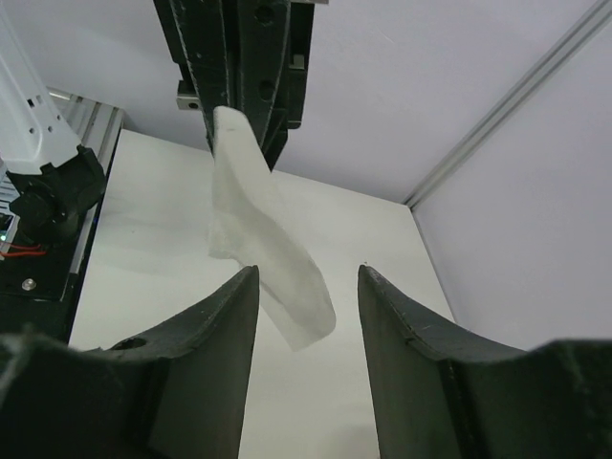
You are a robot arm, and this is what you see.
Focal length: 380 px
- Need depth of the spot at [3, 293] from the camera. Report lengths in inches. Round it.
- About 17 inches from the camera.
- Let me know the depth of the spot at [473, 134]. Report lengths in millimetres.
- Around 867 millimetres.
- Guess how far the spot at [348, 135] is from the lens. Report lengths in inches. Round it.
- That's 33 inches.
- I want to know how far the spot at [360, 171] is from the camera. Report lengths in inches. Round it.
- That's 37 inches.
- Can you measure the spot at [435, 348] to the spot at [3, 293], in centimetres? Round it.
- Just about 53 centimetres.
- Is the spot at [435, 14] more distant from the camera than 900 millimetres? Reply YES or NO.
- NO
